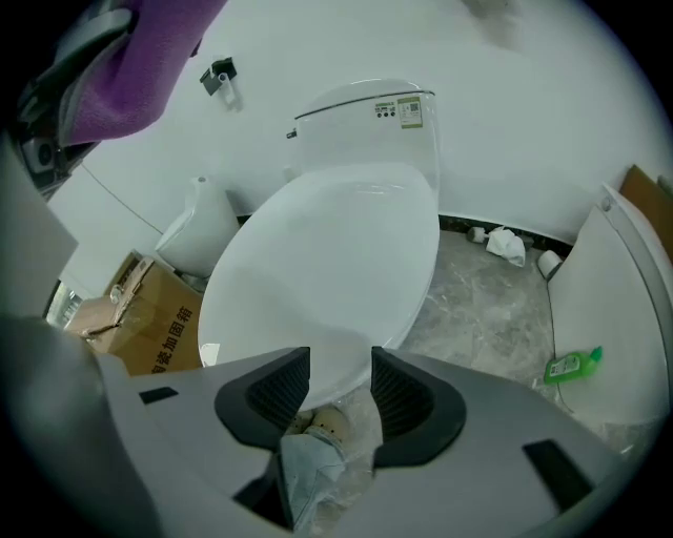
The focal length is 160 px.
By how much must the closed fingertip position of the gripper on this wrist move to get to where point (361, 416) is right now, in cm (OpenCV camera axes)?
(8.0, 38.4, 27.0)

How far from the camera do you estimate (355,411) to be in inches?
15.32

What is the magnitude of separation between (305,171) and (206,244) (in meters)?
0.913

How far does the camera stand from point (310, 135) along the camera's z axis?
0.356m

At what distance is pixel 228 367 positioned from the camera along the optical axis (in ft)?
0.209

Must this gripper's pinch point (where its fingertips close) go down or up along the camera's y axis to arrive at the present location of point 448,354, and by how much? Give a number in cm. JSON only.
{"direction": "down", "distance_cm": 21.3}

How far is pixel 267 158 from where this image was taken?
76.4 centimetres

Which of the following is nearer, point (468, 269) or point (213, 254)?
point (468, 269)

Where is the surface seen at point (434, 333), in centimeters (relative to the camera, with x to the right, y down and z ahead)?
(33.0, 21.0, 46.7)

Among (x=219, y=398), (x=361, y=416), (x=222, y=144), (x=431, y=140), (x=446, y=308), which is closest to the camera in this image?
(x=219, y=398)

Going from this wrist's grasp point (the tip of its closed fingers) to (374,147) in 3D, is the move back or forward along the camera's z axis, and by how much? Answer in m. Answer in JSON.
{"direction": "forward", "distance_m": 0.221}

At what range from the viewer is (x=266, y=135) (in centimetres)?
64.4

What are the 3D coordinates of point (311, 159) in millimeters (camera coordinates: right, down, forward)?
(-73, -326, 401)

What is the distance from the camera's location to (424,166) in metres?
0.300

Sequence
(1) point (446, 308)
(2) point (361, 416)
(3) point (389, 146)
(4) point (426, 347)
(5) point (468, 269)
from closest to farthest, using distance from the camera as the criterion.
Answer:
(3) point (389, 146)
(2) point (361, 416)
(4) point (426, 347)
(1) point (446, 308)
(5) point (468, 269)

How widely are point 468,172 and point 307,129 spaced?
622mm

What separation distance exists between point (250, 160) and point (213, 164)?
448 mm

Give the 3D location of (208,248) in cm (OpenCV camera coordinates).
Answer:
(-87.9, -15.8, 91.2)

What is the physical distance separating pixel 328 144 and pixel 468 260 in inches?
28.06

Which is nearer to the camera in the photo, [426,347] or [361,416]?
[361,416]

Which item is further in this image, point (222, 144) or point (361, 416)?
point (222, 144)

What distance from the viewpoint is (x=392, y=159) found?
12.91 inches

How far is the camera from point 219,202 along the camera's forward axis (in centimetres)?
89.6

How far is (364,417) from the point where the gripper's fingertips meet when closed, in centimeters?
47.7

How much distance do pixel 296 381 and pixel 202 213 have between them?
1.188 meters

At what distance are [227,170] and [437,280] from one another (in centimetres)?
149.5

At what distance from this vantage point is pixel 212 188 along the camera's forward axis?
83.5cm
